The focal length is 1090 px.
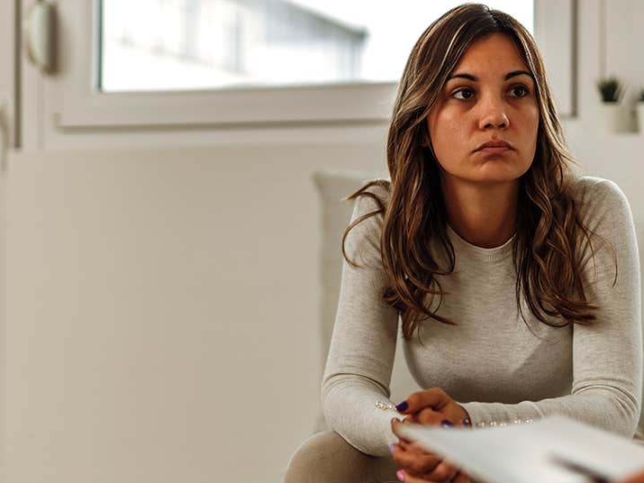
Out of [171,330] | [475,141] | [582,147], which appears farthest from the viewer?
[171,330]

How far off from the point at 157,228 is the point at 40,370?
17.9 inches

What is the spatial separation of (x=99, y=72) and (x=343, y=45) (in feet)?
2.09

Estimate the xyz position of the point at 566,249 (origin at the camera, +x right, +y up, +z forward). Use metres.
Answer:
(0.35, -0.01, 1.52)

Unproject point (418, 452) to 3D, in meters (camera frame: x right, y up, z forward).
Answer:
(0.11, -0.24, 1.26)

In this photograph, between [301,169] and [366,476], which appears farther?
[301,169]

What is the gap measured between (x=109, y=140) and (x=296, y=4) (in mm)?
574

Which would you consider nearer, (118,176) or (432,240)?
(432,240)

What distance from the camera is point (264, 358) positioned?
2474mm

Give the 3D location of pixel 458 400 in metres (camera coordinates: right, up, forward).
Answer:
(0.20, -0.24, 1.61)

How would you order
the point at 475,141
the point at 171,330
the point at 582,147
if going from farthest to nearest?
the point at 171,330
the point at 582,147
the point at 475,141

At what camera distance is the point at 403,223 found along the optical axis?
5.31ft

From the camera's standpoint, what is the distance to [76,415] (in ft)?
8.64

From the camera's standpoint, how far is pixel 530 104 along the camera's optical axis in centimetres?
157

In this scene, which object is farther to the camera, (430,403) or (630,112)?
(630,112)

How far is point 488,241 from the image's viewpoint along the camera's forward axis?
1642 millimetres

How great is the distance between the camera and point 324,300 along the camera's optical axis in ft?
6.27

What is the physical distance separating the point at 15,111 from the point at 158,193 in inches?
19.9

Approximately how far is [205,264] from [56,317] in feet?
1.35

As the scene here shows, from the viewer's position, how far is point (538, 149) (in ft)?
5.32

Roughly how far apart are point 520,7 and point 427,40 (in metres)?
0.84

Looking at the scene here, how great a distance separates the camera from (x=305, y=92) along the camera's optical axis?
2.55 metres

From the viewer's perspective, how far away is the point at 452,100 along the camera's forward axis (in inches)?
61.7
